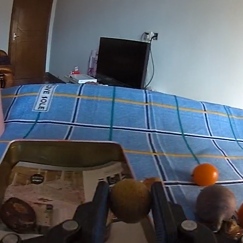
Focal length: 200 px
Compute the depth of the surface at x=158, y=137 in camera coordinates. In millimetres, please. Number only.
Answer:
398
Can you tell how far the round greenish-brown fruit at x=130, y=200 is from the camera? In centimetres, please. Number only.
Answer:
10.3
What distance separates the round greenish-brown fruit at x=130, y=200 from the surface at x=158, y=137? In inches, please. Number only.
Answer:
12.0
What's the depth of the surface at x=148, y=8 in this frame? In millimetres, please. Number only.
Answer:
1724
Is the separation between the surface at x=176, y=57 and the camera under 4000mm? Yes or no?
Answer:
Yes.
